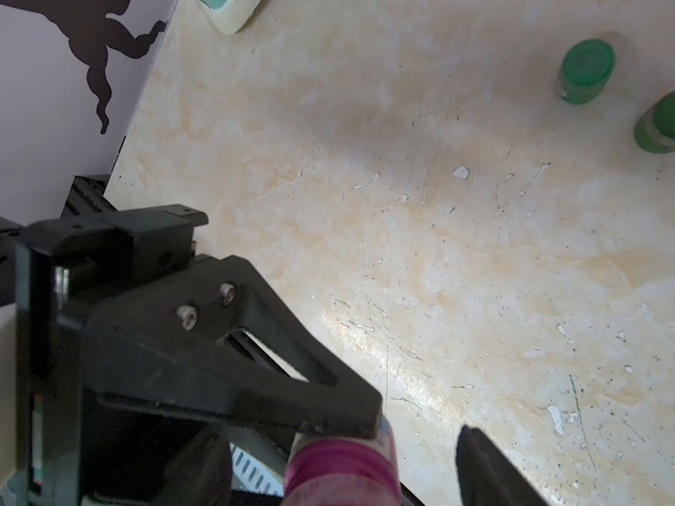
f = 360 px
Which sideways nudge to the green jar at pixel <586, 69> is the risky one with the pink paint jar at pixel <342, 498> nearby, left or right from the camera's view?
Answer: left
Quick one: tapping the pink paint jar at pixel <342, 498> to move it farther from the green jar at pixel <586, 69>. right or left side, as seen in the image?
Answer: right
